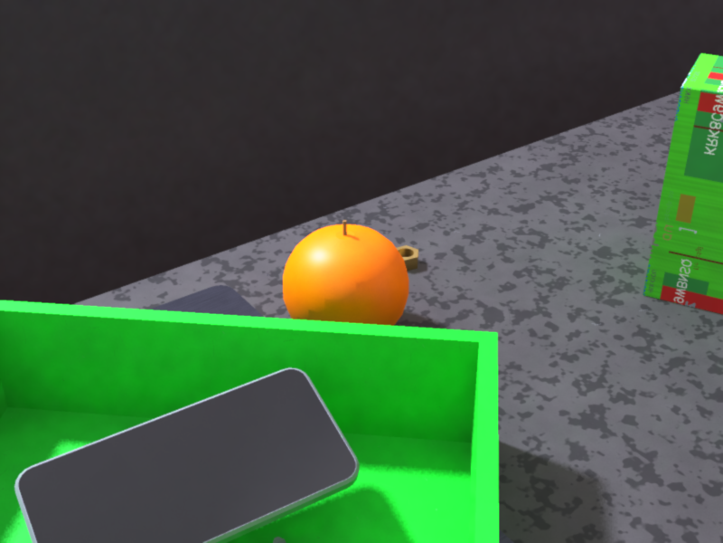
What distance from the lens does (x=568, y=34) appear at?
127.7 centimetres

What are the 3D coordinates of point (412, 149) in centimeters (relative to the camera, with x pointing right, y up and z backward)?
(6.5, 15.5, -119.3)

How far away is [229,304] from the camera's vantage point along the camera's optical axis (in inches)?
26.30

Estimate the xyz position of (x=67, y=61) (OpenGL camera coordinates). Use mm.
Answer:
(-274, 195, -874)

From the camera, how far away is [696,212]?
627mm

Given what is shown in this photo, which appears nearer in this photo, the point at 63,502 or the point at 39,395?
the point at 63,502

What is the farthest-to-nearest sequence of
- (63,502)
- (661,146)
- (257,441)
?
(661,146) > (257,441) > (63,502)

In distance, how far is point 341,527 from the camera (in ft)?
1.60

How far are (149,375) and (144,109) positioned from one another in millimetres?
467

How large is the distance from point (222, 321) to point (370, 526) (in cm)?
13.6

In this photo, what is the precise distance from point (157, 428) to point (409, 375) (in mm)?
140

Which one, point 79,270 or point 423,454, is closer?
point 423,454

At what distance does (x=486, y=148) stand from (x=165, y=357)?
0.82 meters

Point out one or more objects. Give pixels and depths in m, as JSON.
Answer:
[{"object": "phone", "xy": [195, 471], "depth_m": 0.455}]

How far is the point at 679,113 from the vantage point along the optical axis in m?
0.60

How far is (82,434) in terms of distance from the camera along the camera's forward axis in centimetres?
54.8

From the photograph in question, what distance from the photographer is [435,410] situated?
20.92 inches

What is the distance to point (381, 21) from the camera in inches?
42.32
